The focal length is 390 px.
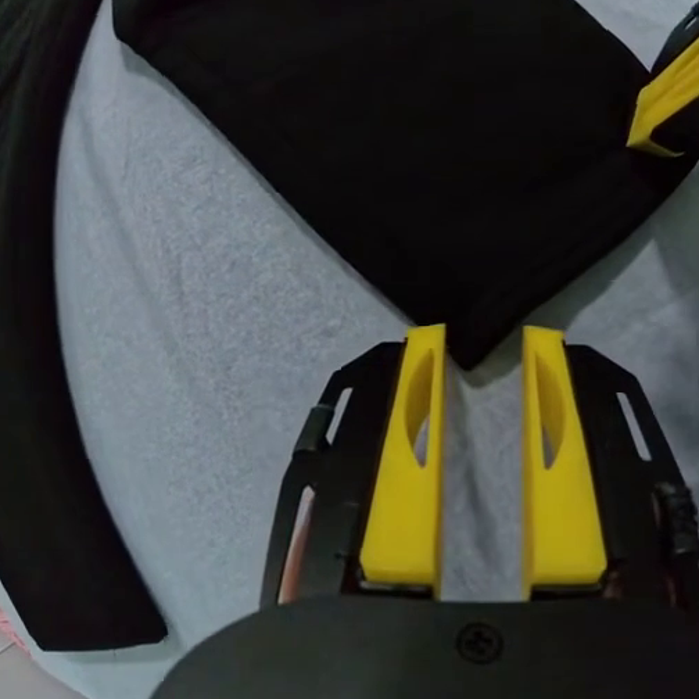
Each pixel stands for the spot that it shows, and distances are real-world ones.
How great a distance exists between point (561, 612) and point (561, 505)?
0.084 feet

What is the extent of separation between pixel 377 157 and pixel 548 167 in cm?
7.6

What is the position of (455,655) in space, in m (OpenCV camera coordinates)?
(0.011, 0.043, 0.044)

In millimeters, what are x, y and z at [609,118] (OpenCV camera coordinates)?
(118, -115, 141)

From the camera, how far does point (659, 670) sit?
0.103ft

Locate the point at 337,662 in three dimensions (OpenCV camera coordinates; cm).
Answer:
(-0.5, 4.4, 4.8)

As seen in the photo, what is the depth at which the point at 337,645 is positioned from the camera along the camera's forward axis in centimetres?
5.0

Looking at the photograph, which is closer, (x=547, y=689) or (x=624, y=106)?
(x=547, y=689)

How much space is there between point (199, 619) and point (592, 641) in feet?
0.594

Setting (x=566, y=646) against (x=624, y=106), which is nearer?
(x=566, y=646)

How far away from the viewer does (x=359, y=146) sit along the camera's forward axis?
0.525 feet

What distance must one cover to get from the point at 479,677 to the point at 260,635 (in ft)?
0.109

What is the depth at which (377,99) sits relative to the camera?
15.7 cm

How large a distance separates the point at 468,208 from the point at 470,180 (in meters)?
0.013

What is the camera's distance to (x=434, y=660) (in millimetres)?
44

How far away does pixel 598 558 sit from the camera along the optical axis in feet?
0.180

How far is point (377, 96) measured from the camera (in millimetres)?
157

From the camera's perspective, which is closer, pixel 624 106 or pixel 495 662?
pixel 495 662

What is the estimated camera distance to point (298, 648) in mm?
50

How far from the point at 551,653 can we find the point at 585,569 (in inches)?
0.82

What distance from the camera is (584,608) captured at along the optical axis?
0.142 feet
